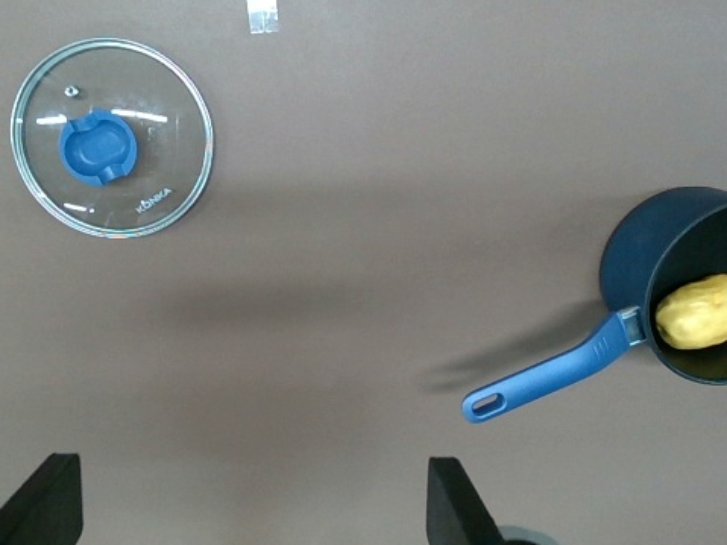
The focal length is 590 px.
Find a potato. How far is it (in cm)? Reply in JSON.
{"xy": [709, 308], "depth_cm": 50.8}
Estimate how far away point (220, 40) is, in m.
0.492
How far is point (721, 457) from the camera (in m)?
0.631
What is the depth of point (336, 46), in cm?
49.8
